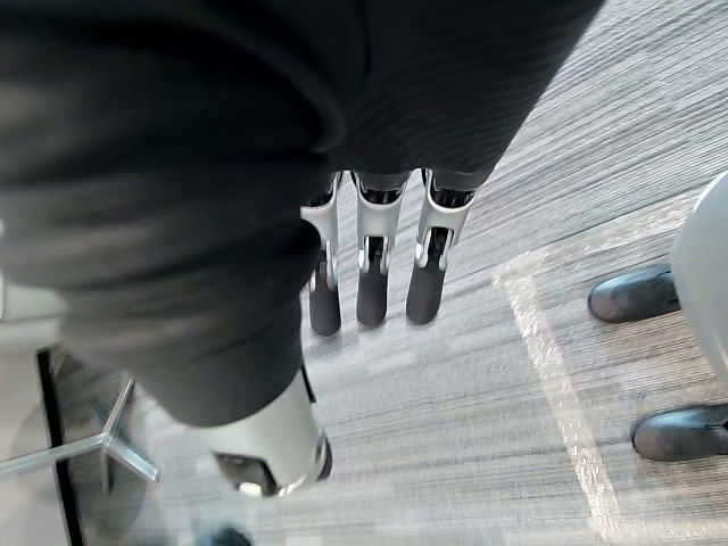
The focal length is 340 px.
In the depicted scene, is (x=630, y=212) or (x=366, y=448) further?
(x=366, y=448)

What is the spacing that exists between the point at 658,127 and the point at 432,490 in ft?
2.16

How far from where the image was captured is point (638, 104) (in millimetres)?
455

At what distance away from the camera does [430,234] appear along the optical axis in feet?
0.42

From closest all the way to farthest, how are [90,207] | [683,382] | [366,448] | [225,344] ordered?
[90,207], [225,344], [683,382], [366,448]

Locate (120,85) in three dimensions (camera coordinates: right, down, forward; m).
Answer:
(-0.023, -0.020, 0.034)

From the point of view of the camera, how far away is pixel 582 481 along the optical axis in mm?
500

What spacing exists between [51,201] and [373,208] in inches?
3.83

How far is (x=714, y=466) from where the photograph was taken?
1.384ft

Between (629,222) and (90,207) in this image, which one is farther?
(629,222)

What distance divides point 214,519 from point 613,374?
1.05m

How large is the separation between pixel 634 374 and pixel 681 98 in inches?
14.46

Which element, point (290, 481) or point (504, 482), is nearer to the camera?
point (290, 481)

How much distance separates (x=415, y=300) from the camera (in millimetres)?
164

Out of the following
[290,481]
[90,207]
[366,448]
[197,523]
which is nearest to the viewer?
[90,207]

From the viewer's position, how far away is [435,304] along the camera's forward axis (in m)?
0.16

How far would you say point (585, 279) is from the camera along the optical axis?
491 millimetres

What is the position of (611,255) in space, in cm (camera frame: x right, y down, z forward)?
(35.7, -4.6, 47.5)

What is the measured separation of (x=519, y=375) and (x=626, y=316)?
0.547ft

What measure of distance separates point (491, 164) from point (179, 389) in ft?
0.29

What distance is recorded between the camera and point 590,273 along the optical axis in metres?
0.49

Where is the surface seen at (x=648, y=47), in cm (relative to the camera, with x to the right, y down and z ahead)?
(39.4, -32.3, 44.6)

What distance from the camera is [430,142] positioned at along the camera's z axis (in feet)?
0.21
